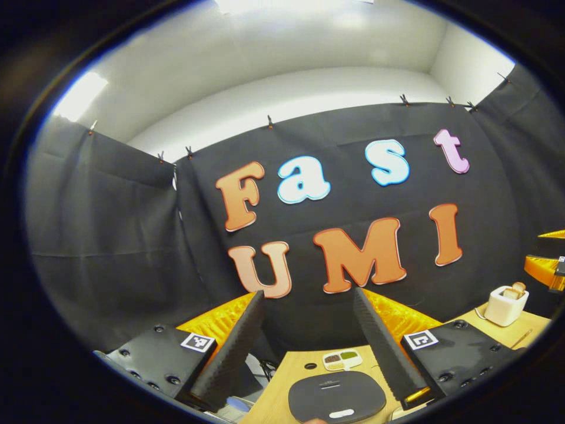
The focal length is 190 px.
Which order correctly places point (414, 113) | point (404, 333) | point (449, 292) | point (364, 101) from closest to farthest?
point (404, 333) < point (449, 292) < point (414, 113) < point (364, 101)

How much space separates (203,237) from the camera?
100.5cm

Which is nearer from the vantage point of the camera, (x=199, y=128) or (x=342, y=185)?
(x=342, y=185)

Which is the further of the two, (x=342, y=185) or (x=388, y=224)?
(x=342, y=185)

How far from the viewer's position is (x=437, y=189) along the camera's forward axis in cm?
58.8

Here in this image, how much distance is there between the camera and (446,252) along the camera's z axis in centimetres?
52.4

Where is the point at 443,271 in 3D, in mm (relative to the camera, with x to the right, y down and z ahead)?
(643, 281, 518)

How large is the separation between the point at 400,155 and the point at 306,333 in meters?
1.090

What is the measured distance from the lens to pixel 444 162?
0.578m

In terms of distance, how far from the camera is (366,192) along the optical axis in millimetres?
726

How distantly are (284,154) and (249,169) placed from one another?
19.5 centimetres

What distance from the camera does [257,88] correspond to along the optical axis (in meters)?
1.228

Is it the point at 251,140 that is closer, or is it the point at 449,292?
the point at 449,292

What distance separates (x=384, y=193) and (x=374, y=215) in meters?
0.117

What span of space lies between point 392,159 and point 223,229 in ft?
3.006

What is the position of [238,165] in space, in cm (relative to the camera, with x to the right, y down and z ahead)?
(-24.1, -28.1, 97.2)

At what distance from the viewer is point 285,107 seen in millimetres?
1142

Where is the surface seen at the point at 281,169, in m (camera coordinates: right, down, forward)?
(-0.010, -0.230, 0.886)

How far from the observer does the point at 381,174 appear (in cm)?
71.5

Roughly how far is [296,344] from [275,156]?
1159 millimetres

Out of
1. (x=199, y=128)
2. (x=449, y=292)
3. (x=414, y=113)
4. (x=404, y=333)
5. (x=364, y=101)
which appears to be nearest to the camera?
(x=404, y=333)

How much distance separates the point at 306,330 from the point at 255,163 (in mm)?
1004

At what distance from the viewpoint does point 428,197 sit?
1.996 ft
